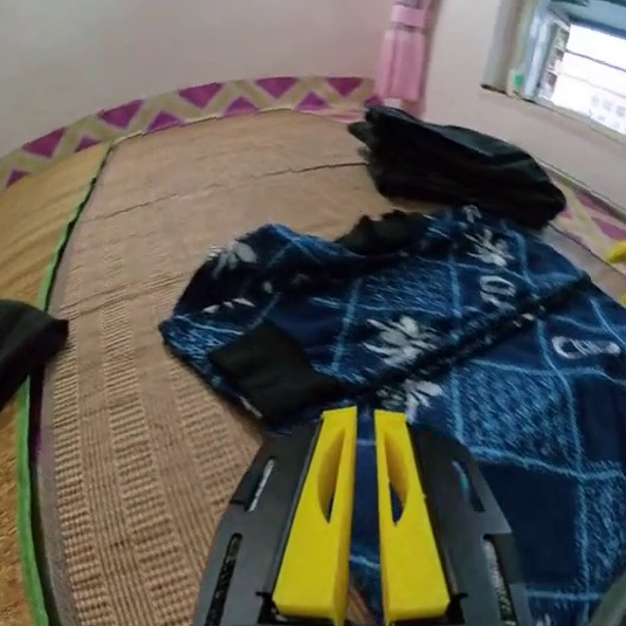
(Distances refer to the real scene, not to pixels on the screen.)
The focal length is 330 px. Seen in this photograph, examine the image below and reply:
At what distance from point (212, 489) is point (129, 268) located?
14.10 inches

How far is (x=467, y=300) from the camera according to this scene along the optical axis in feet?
1.199

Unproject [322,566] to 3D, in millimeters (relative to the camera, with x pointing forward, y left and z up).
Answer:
(56, 0, -53)

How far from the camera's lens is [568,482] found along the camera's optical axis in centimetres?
19.1

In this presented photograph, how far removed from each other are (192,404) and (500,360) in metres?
0.301

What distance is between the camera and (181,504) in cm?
20.3

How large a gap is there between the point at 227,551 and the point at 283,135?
1.278 metres

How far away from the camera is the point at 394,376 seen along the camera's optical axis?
27.8 cm

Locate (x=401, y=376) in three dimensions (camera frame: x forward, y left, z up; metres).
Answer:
(0.280, -0.078, -0.054)

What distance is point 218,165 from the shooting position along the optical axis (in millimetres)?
842

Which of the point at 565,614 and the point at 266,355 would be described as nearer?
the point at 565,614

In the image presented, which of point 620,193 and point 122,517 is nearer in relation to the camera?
point 122,517

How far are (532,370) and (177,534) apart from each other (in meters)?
0.357

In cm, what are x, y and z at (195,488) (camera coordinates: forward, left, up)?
(21.4, 9.2, -12.2)

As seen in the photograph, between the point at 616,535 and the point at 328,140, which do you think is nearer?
the point at 616,535

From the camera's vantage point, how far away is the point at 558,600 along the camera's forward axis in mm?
125

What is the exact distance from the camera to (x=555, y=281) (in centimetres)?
40.3

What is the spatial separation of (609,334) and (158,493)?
53.6 centimetres

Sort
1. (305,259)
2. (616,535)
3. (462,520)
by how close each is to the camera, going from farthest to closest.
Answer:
(305,259)
(616,535)
(462,520)

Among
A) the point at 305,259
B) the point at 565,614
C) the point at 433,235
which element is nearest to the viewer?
the point at 565,614

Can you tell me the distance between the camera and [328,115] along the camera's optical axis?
1.565 m

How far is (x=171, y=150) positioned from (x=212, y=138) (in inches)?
6.59

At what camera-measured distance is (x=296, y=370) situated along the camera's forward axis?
11.27 inches
